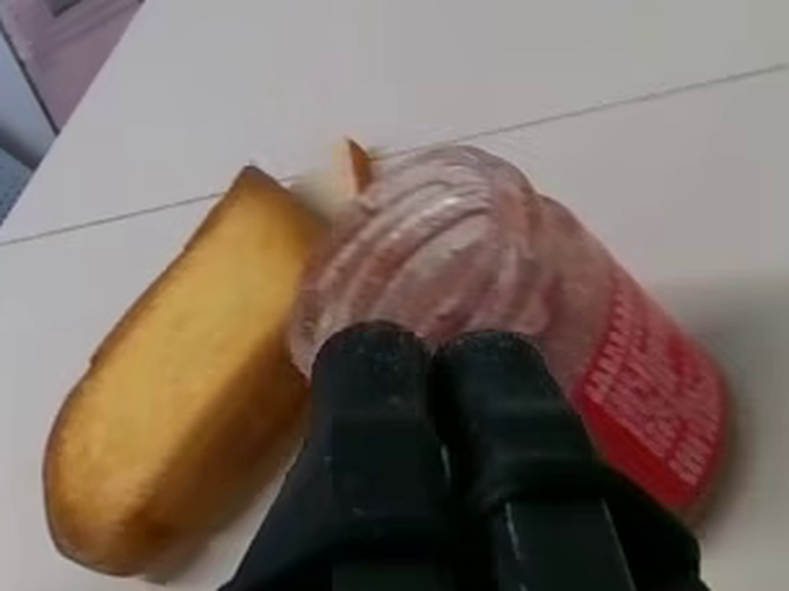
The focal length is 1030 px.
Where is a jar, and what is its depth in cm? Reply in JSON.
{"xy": [450, 250], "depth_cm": 19.1}
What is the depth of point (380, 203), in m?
0.21
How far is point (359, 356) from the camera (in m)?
0.09
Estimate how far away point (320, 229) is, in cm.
33.5
